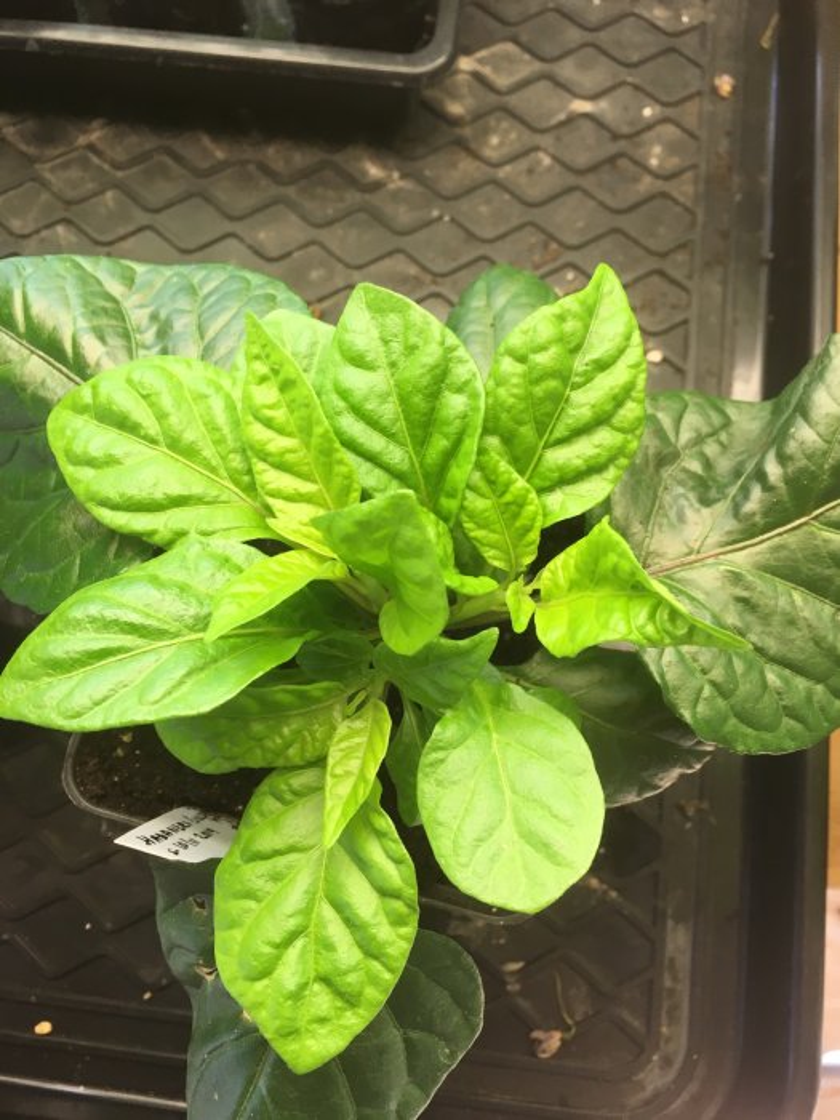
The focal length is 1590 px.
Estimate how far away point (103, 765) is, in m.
0.466
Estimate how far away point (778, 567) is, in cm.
41.7
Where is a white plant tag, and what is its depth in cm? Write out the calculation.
Position in the image: (183, 836)
Opposite edges: (116, 839), (236, 831)
Apparent size = √((236 − 116)² + (839 − 831)²) = 120 px
Real size ≈ 3.2 cm
Depth = focal length × real size / apparent size = 1590 × 3.2 / 120 = 42.4 cm
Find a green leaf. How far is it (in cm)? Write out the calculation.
Position in the image: (312, 919)
Opposite edges: (309, 768), (312, 1069)
Apparent size = √((312 − 309)² + (1069 − 768)²) = 301 px
Real size ≈ 7.2 cm
Depth = focal length × real size / apparent size = 1590 × 7.2 / 301 = 38.0 cm
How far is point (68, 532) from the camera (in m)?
0.436
